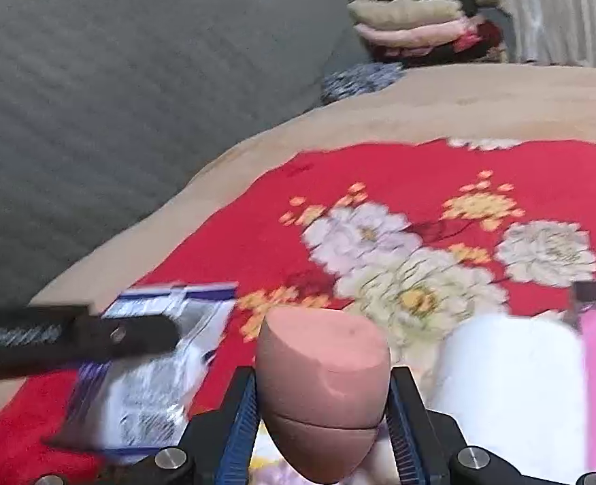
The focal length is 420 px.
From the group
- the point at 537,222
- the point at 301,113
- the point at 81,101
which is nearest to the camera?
the point at 537,222

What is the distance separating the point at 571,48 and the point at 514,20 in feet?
1.380

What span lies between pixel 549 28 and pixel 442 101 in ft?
6.161

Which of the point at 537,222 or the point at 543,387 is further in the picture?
the point at 537,222

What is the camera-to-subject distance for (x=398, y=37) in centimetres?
170.6

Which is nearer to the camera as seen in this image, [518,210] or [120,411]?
[120,411]

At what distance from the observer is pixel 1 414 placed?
0.311 metres

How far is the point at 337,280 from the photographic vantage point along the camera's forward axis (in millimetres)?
421

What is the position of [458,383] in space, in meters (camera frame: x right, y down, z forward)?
(0.075, 0.066, 0.180)

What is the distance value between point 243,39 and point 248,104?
203 mm

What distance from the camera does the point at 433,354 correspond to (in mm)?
301

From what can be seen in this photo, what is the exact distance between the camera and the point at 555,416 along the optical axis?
14.8 centimetres

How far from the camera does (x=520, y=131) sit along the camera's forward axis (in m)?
0.701

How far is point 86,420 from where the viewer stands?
15.3 cm

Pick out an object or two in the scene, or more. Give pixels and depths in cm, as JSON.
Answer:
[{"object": "sponge", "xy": [324, 389], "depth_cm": 9.9}]

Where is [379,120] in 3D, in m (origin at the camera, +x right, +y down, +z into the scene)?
(0.188, -0.290, 0.948)

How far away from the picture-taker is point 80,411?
0.157 metres

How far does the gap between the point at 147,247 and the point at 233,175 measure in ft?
0.828
